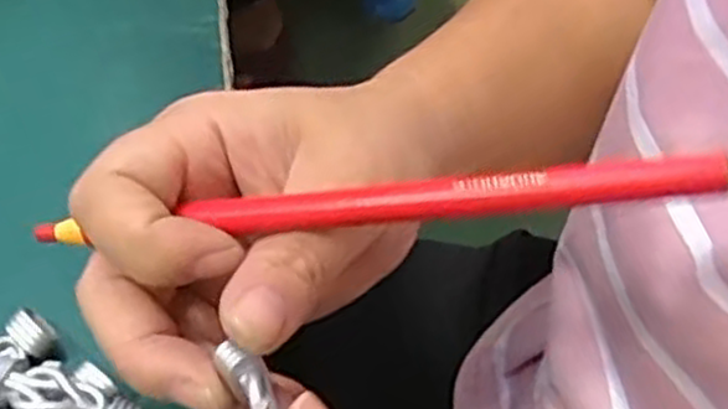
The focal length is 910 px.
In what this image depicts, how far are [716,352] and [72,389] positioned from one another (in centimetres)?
17.6

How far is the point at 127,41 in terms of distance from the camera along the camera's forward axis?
0.36 m

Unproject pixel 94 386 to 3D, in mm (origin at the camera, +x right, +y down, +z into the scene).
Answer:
(-77, 52, 257)

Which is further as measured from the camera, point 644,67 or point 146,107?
point 146,107

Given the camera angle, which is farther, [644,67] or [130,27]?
[130,27]

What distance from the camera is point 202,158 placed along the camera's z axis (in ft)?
0.75

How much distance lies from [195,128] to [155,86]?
0.13m

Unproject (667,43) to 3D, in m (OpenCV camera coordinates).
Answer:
(0.083, -0.044, 0.256)

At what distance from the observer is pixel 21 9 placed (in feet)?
1.20

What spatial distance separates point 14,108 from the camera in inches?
13.33

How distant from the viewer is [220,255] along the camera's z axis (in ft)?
0.71

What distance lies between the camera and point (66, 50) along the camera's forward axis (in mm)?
352

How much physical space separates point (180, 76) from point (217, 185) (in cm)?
13.5

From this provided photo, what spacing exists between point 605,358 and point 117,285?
0.504 feet

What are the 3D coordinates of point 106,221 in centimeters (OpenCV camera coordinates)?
(-6.0, 0.4, 20.9)

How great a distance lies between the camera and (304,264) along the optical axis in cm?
21.7

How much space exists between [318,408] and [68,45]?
0.22 metres

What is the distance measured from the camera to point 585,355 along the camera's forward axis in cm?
29.5

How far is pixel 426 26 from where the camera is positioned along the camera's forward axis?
65.68 inches

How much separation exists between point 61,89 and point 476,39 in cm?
15.5
